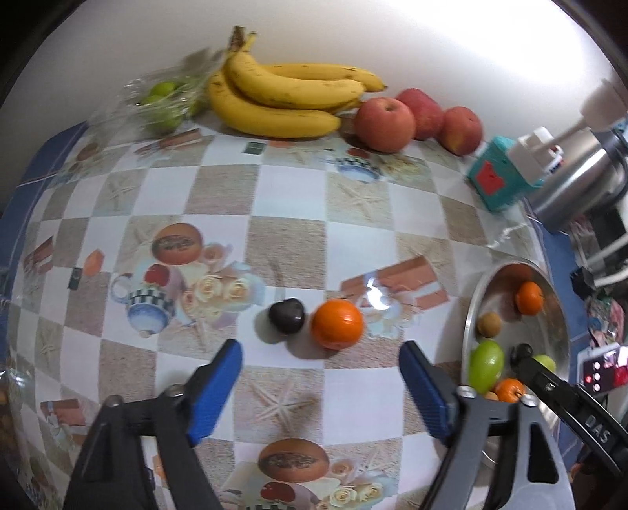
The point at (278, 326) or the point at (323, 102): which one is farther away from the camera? The point at (323, 102)
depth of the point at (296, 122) Around 22.2 cm
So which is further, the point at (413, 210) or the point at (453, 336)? The point at (413, 210)
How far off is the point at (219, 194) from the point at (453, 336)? Around 25.7 cm
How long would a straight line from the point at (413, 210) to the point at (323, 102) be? Around 15.3 cm
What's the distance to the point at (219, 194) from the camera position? Around 20.5 cm
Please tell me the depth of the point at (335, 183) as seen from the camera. Around 22.7 cm
